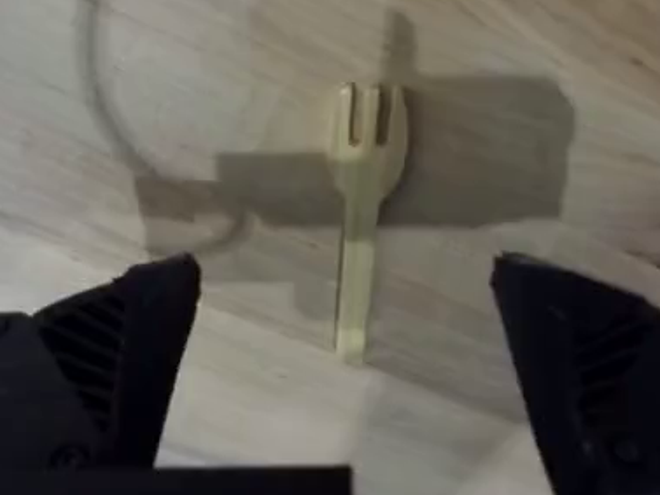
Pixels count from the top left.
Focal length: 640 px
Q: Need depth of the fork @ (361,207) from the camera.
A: 218 mm
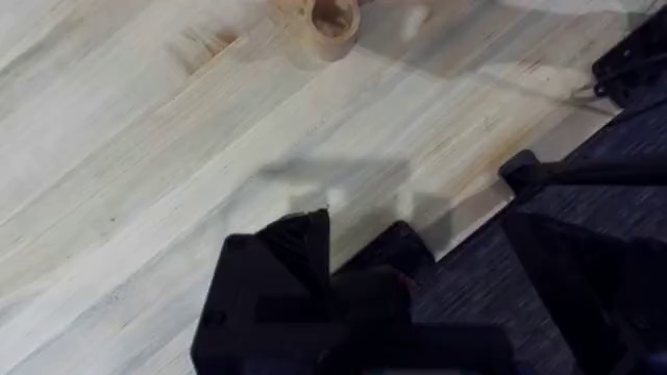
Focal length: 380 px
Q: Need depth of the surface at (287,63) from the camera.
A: 448 mm
